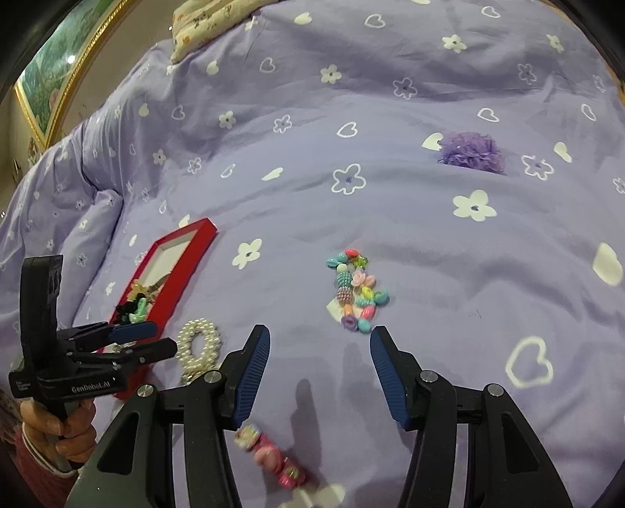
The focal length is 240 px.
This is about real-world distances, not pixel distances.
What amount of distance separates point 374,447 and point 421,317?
0.092 meters

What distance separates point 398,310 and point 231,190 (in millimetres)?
353

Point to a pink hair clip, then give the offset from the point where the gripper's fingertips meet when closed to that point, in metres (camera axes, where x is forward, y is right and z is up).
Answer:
(274, 457), offset (-0.017, -0.028, -0.080)

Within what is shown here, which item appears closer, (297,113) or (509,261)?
(509,261)

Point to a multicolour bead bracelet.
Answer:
(358,295)

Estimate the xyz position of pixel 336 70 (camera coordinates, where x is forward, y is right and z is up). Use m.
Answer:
(0.340, 0.036, 0.371)

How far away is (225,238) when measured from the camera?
0.321m

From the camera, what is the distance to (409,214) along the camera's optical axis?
0.208 meters

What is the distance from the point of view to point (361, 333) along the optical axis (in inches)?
6.44

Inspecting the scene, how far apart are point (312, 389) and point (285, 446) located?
4.6 cm

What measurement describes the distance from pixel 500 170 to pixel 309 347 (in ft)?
0.834

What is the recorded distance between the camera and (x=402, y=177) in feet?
0.770

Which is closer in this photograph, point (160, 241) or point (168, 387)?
point (168, 387)

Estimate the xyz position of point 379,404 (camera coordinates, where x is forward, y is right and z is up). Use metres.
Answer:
(0.126, 0.038, -0.082)

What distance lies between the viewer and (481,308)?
13.6cm

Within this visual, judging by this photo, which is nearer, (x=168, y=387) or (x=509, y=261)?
(x=509, y=261)

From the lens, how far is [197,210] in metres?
0.437

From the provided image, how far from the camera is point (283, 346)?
0.183 meters

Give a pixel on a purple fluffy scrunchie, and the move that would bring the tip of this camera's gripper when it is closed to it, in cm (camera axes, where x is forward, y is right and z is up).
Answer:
(471, 151), offset (6.4, 16.1, 16.0)

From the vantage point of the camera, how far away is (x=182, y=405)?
0.064 m
